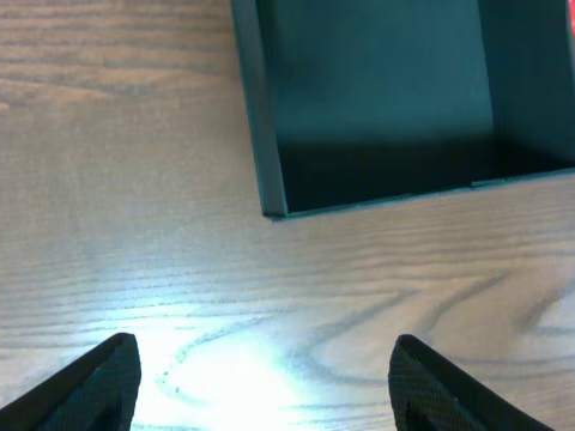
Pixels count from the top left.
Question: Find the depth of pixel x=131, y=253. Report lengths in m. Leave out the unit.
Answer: 0.284

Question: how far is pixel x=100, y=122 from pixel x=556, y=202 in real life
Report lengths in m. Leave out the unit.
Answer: 0.372

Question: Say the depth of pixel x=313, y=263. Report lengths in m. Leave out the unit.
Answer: 0.306

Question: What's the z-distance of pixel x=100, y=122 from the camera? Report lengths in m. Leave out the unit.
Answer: 0.277

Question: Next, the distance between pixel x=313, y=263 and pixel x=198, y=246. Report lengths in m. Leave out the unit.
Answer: 0.090

